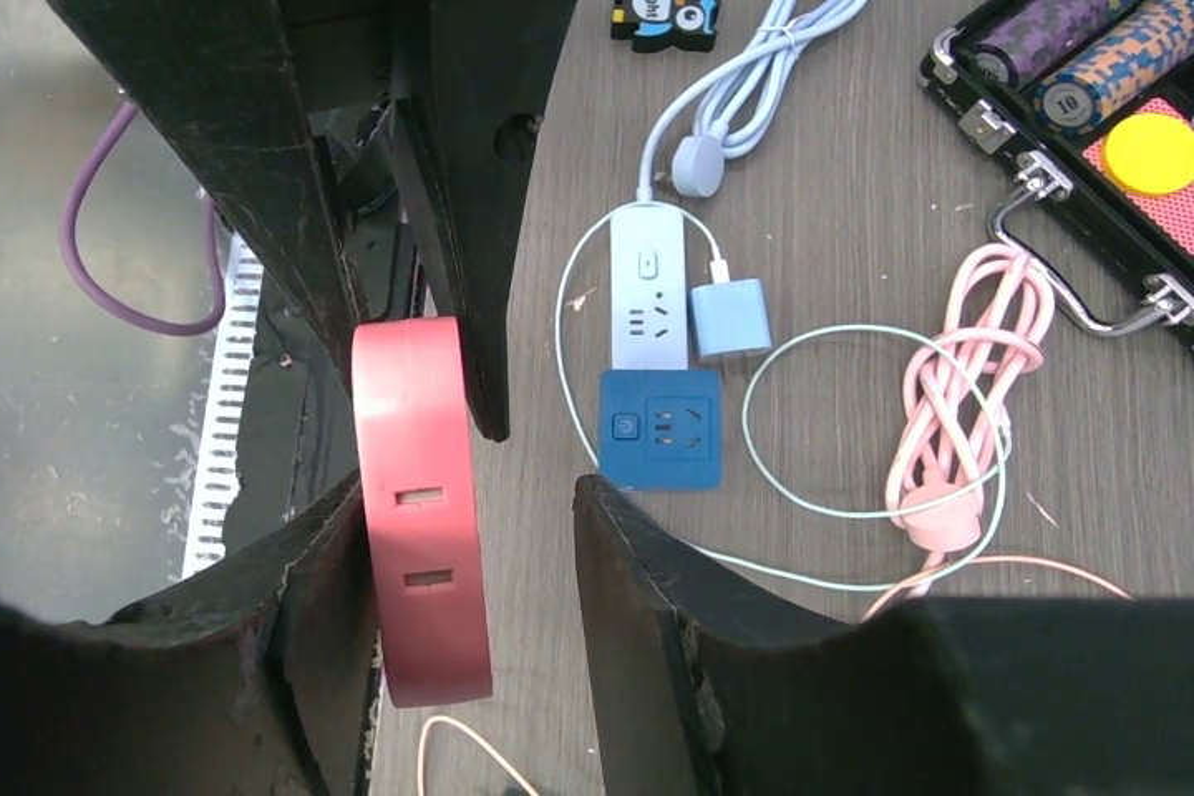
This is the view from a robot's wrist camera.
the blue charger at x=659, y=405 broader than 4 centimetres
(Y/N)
Y
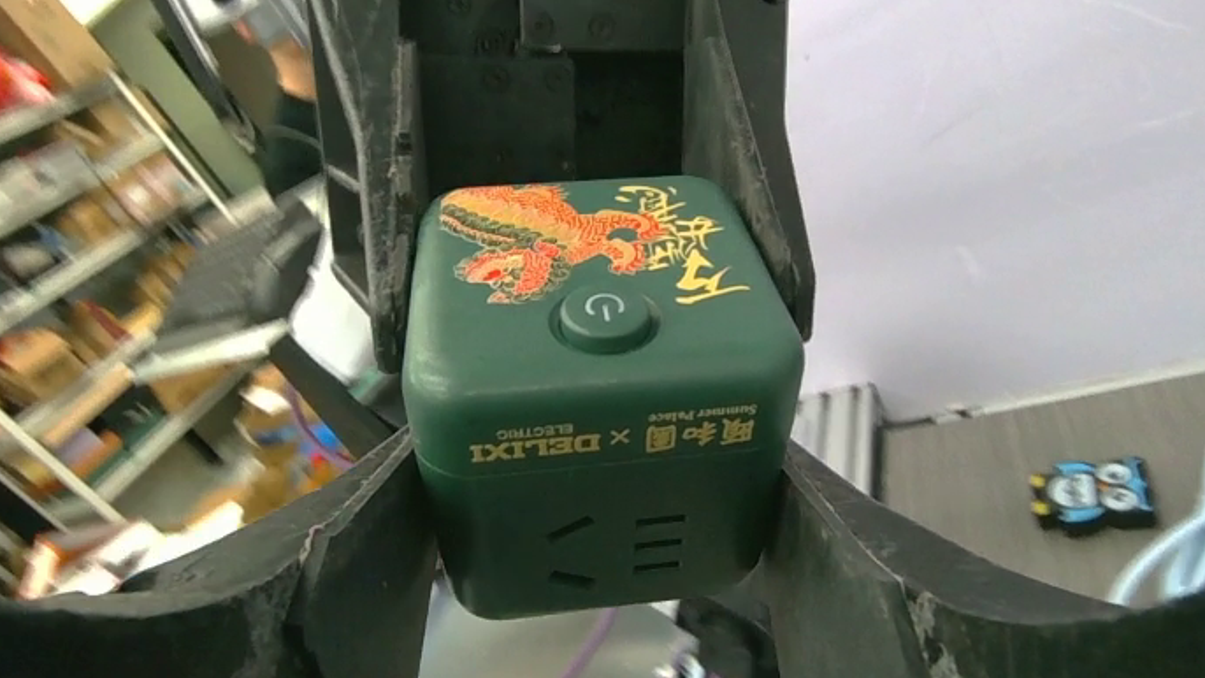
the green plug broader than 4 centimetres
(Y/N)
Y
